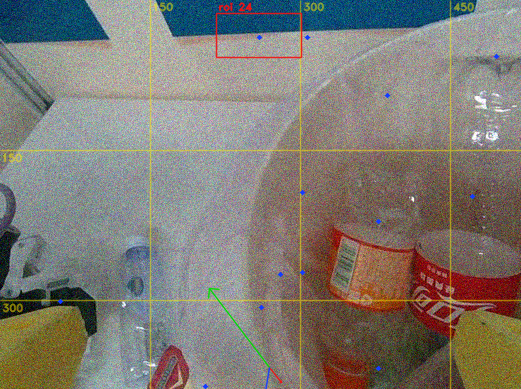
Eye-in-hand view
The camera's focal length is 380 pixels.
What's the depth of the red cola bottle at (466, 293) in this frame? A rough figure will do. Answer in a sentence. The red cola bottle at (466, 293) is at a depth of 0.21 metres.
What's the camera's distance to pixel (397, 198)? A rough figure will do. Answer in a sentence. The distance between the lens and pixel (397, 198) is 0.23 metres.
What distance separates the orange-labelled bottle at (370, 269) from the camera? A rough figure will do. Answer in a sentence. Along the camera's viewing axis, the orange-labelled bottle at (370, 269) is 0.22 metres out.
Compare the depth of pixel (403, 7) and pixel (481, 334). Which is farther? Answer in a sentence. Between pixel (403, 7) and pixel (481, 334), the greater distance from the camera belongs to pixel (403, 7).
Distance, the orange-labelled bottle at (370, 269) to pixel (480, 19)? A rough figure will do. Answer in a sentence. The distance separating the orange-labelled bottle at (370, 269) and pixel (480, 19) is roughly 0.15 metres.
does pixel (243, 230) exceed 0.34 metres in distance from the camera no
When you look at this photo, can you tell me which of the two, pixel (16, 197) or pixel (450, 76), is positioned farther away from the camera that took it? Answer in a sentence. Between pixel (16, 197) and pixel (450, 76), the more distant from the lens is pixel (16, 197).
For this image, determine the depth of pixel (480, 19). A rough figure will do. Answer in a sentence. From the lens, pixel (480, 19) is about 0.20 metres away.
